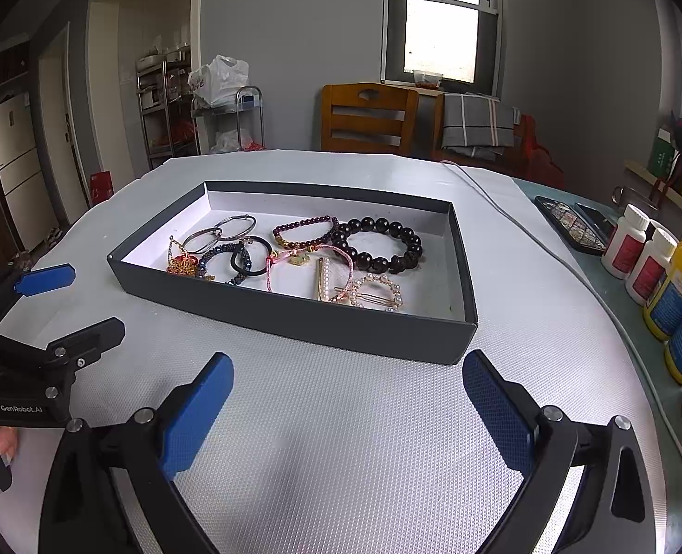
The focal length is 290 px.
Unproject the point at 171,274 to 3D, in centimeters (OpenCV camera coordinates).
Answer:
(-11.8, -0.2, 17.4)

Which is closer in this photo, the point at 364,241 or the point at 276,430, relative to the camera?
the point at 276,430

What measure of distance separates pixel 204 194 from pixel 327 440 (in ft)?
1.019

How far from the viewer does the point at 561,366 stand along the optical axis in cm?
16.0

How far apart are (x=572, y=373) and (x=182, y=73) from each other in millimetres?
2852

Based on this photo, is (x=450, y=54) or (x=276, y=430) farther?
(x=450, y=54)

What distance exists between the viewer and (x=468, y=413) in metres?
0.142

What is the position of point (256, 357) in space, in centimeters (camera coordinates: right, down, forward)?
(-5.5, 5.2, 17.4)

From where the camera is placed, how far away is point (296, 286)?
225 mm

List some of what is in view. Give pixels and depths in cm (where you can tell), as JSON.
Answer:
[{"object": "pearl hair clip", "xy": [372, 293], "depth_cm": 21.9}, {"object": "dark beaded bracelet", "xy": [304, 235]}, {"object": "pink cord bracelet", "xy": [309, 265]}, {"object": "grey cable", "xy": [508, 217]}, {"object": "dark grey tray", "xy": [311, 318], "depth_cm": 16.7}, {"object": "black bead bracelet", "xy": [379, 250]}]

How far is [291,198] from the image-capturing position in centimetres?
30.5

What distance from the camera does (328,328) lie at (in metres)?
0.169

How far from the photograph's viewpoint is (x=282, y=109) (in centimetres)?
113.5

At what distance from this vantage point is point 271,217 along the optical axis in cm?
31.5

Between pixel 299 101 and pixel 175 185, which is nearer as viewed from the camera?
pixel 175 185

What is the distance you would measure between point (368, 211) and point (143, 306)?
239mm

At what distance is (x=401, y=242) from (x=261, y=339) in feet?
0.543

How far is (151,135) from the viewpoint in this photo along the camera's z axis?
1.892m
